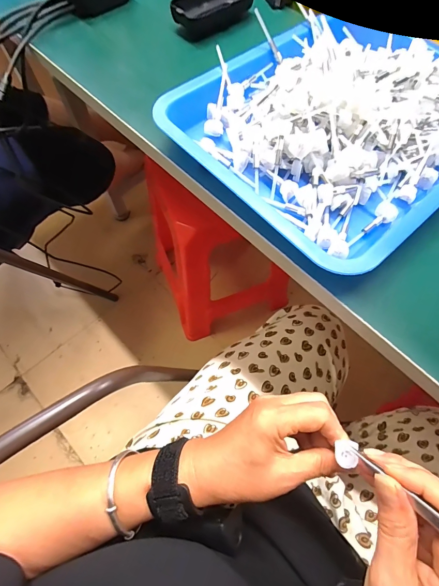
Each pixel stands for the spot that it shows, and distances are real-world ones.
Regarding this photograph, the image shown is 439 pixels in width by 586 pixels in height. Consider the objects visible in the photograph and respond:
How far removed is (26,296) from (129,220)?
449mm

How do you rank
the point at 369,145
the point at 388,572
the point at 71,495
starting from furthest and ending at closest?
1. the point at 369,145
2. the point at 71,495
3. the point at 388,572

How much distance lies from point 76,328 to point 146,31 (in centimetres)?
86.0

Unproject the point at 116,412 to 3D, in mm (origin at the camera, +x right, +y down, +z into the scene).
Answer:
(-306, 358, 942)

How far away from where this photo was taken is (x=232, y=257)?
3.632 ft

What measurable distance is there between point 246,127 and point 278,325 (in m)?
0.308

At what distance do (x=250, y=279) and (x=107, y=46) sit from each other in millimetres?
814

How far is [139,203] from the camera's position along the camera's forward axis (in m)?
1.275

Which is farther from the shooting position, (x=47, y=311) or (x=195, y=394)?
(x=47, y=311)

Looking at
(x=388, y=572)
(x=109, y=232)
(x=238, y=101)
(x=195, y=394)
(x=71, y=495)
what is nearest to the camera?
(x=388, y=572)

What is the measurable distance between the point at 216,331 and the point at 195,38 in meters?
0.724

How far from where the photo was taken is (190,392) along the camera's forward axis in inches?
18.32

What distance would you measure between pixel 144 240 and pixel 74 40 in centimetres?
92.9

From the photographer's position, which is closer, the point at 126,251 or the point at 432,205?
the point at 432,205

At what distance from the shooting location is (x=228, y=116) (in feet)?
1.114

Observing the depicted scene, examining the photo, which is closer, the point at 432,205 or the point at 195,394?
the point at 432,205

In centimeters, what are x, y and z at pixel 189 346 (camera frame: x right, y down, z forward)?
(-9.4, 17.4, 101.0)

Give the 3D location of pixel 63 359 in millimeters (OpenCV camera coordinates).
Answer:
(-490, 215, 1022)

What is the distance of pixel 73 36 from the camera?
441mm

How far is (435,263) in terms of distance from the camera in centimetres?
28.0

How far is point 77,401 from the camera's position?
354 millimetres

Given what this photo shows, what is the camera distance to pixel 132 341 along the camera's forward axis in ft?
3.416

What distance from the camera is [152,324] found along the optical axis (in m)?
1.049
